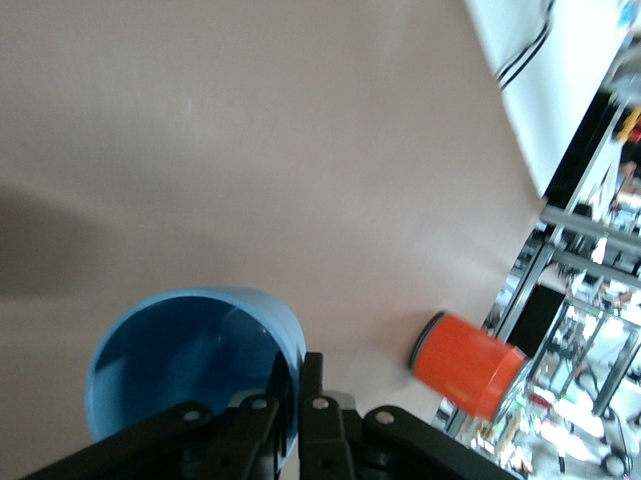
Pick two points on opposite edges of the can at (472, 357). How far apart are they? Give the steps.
Real size ≈ 16.6 cm
Edges: (450, 401), (486, 332)
Size in the image = √((486 - 450)² + (401 - 332)²) = 78 px
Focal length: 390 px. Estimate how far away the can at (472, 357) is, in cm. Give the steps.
Depth = focal length · real size / size in the image = 390 · 16.6 / 78 = 83.0 cm
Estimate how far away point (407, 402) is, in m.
0.996
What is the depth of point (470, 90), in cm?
58.3
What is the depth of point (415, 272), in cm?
70.3
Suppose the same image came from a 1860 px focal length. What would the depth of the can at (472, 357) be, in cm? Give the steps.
Depth = focal length · real size / size in the image = 1860 · 16.6 / 78 = 395.8 cm
